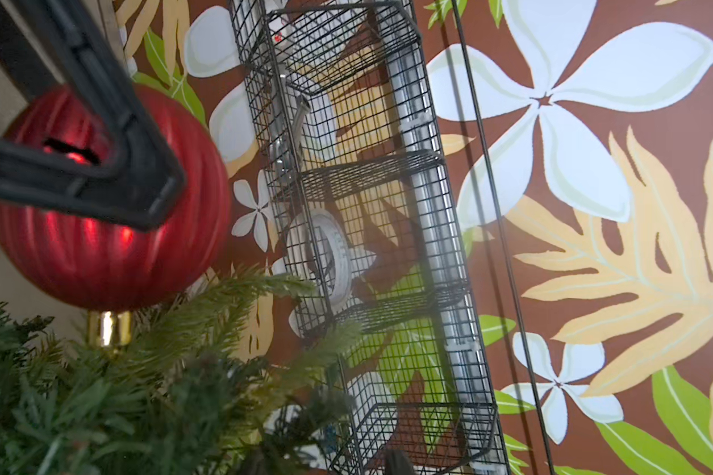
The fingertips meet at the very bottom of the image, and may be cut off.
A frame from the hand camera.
Measured from the fingertips, the glittery red bauble at pixel column 105, row 267 is 0.070m away.
